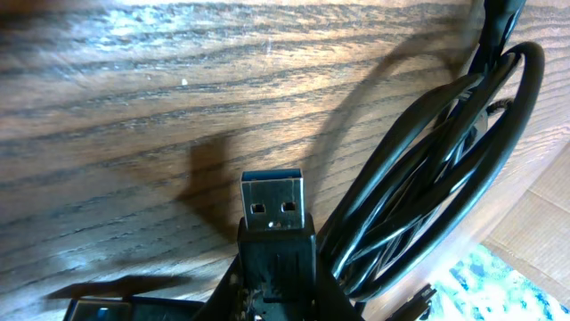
Kindly provide the distance between point x=440, y=155 and point x=480, y=303. (in cm) -> 109.5
the depth at point x=456, y=34, in cm? -> 10.3
Estimate the distance between the camera and point x=498, y=52. (in cm) -> 10.5
the depth at point x=269, y=241, in cm? -> 7.0
distance camera point x=440, y=155
(in cm) -> 8.8
Compute the depth of point x=275, y=159 in camera coordinates. (in cm) -> 8.3
the depth at point x=389, y=150, in cm? -> 8.2
